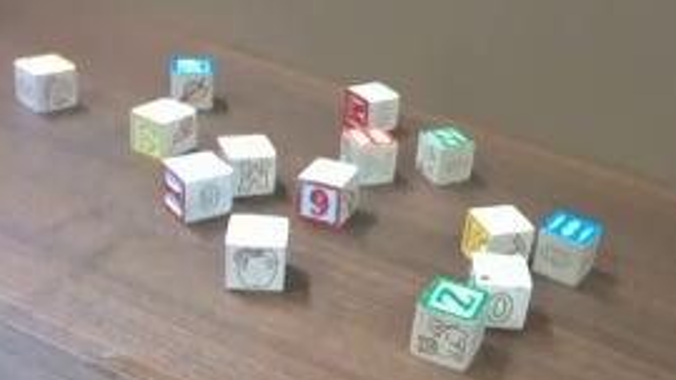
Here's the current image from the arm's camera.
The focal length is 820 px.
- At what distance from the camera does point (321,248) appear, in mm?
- 485 mm
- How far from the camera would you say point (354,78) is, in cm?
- 72.5 cm
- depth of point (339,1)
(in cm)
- 70.3 cm
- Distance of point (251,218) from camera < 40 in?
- yes
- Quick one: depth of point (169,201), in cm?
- 51.1 cm
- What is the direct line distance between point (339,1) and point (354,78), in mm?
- 68 mm
